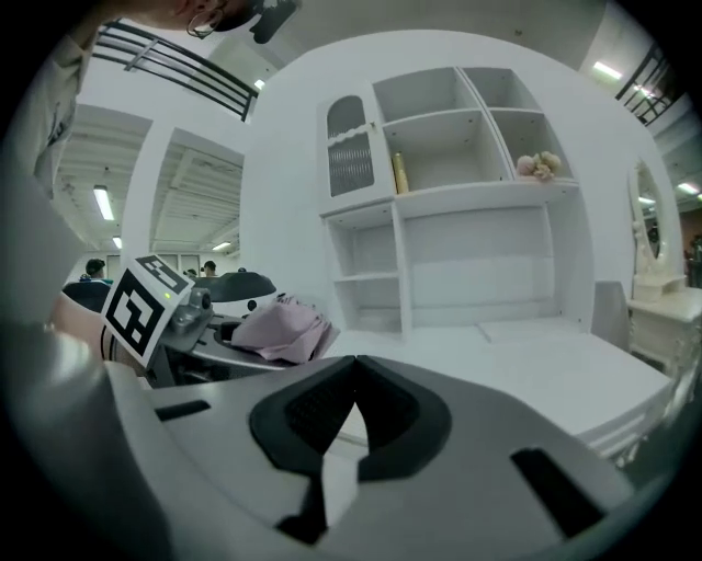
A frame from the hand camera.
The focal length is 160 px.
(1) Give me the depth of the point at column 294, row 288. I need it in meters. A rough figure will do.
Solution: 1.06 meters.
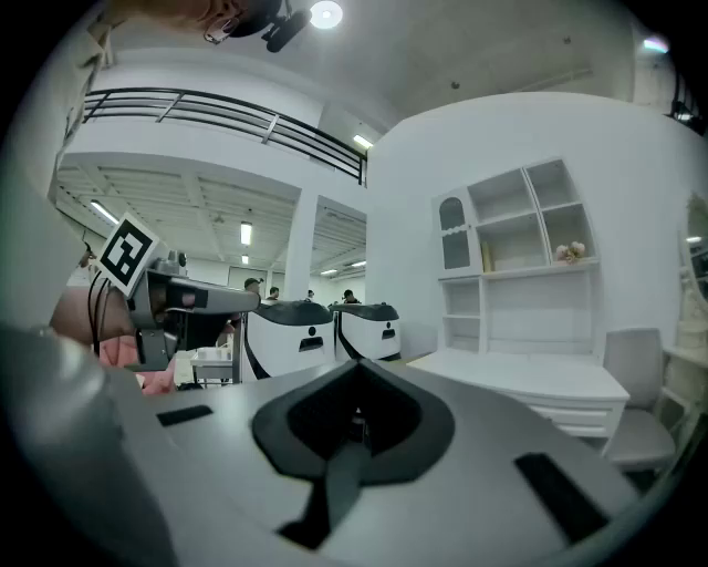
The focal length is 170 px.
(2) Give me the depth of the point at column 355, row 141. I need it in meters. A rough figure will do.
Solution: 3.66 meters.
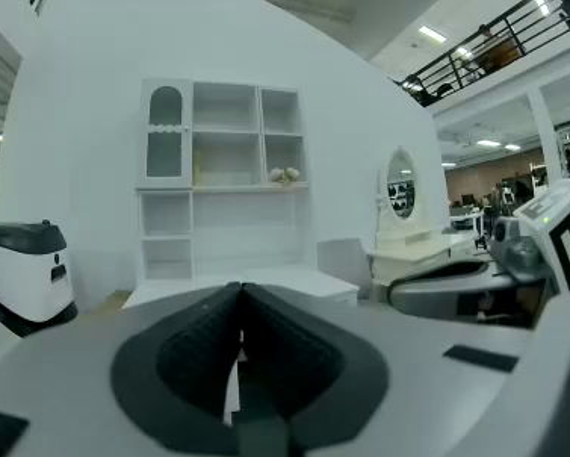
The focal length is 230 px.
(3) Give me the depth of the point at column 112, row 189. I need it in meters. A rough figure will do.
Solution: 1.12 meters.
